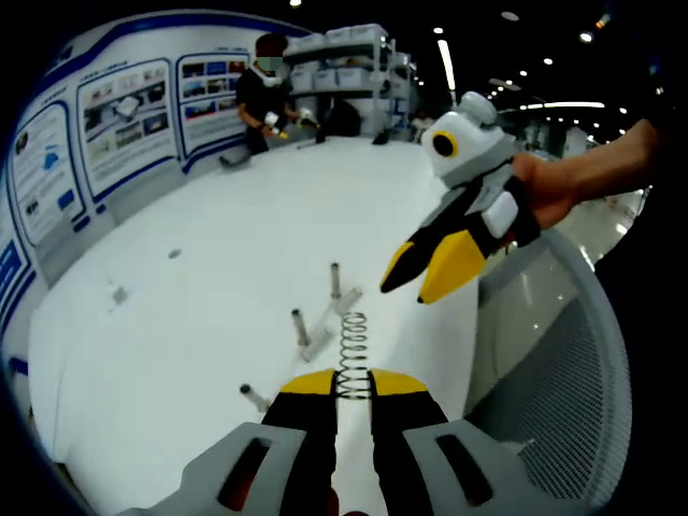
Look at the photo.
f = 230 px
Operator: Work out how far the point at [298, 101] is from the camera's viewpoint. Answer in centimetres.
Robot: 246 centimetres.
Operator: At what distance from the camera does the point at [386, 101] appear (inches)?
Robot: 99 inches.
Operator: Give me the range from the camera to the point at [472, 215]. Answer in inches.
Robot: 5 inches.
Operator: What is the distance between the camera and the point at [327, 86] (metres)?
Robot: 1.99 metres.
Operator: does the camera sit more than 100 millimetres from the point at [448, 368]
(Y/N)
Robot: Y.
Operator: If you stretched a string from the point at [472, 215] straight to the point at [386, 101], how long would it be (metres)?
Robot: 3.24 metres.
